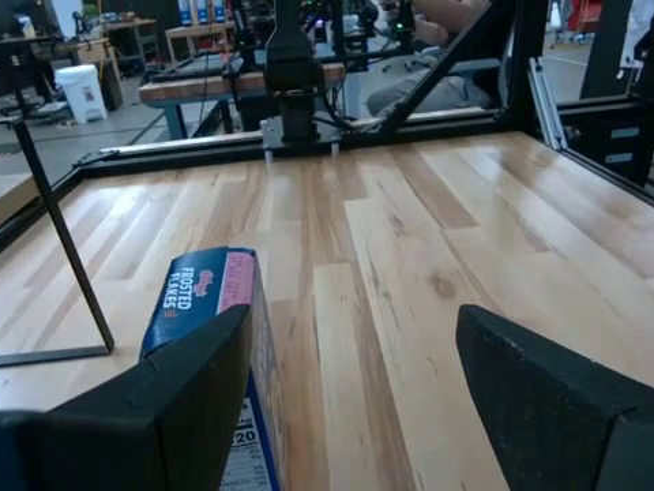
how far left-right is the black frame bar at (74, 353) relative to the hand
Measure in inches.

8.0 in left.

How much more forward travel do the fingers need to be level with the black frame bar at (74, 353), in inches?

Looks like 7.7 in.

